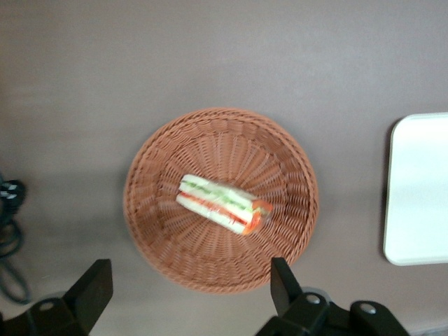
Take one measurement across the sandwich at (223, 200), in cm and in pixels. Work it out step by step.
Physical size ≈ 5.3 cm
Edge pixels: (213, 221), (230, 187)
Size in pixels = √((230 - 213)² + (221 - 187)²) = 38 px
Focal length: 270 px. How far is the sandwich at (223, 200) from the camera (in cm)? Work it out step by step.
Depth = focal length · physical size / size in pixels = 270 · 5.3 / 38 = 37.7 cm
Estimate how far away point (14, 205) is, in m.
0.444
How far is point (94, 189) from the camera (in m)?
0.457
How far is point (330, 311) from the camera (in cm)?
10.1
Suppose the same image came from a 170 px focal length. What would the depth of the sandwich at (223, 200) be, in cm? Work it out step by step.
Depth = focal length · physical size / size in pixels = 170 · 5.3 / 38 = 23.7 cm
